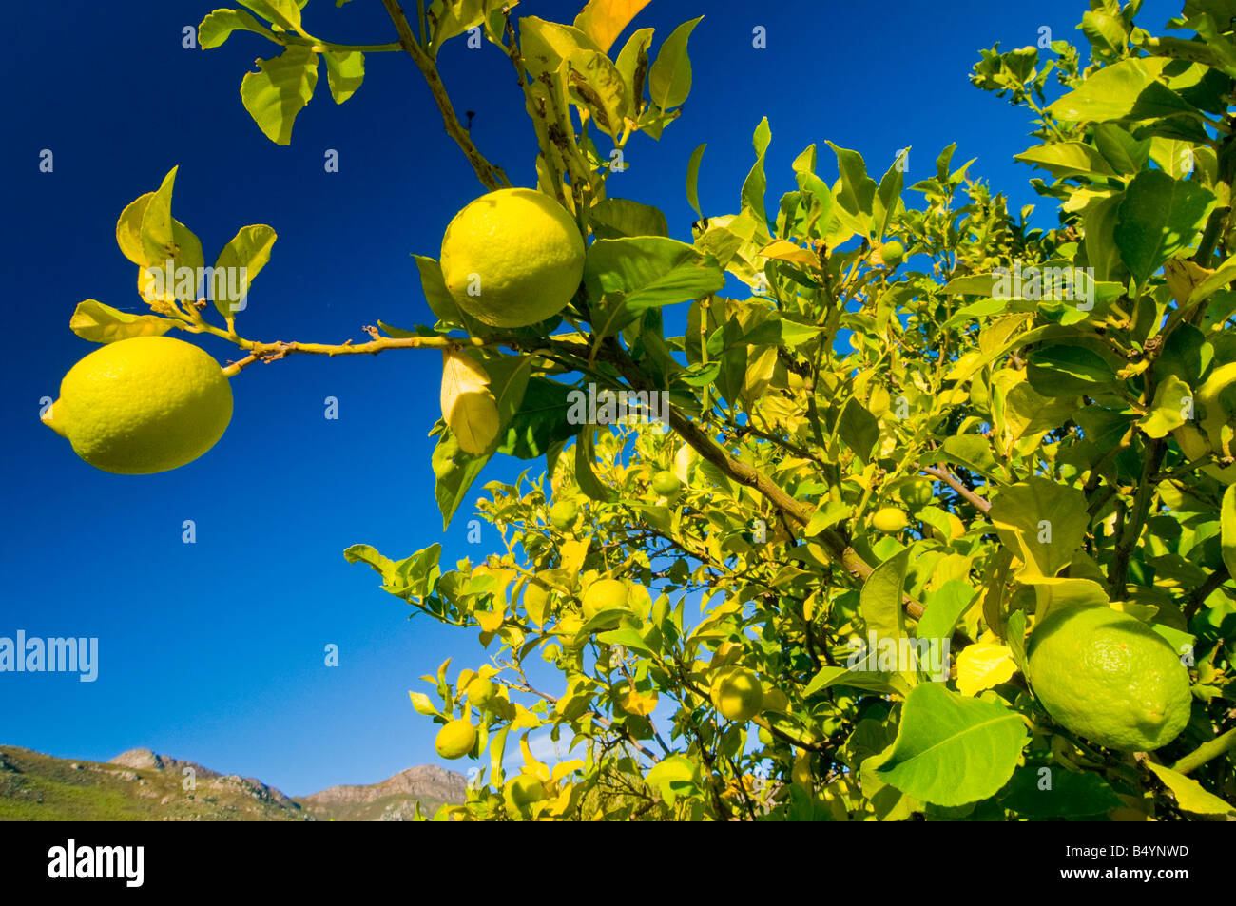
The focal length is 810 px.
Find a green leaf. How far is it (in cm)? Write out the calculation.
Position in the image: (952, 746)
Edge pixels: (876, 768), (1027, 736)
Size in pixels = sqrt((1027 - 876)**2 + (768 - 736)**2) = 154 px
Physical size ~ 8.0 cm
Distance = focal length * physical size / size in pixels = 810 * 8.0 / 154 = 42.1 cm
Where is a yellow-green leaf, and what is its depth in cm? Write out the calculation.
Position in the image: (114, 322)
Edge pixels: (69, 319), (173, 326)
Size in pixels = sqrt((173 - 69)**2 + (326 - 319)**2) = 104 px
Physical size ~ 5.4 cm
Distance = focal length * physical size / size in pixels = 810 * 5.4 / 104 = 42.1 cm
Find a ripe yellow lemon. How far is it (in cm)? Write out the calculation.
Position in the image: (144, 406)
Edge pixels: (42, 418), (230, 394)
Size in pixels = sqrt((230 - 42)**2 + (418 - 394)**2) = 190 px
Physical size ~ 9.3 cm
Distance = focal length * physical size / size in pixels = 810 * 9.3 / 190 = 39.6 cm
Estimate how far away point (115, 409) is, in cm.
39.2
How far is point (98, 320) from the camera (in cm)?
41.9
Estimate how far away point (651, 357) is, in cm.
52.2
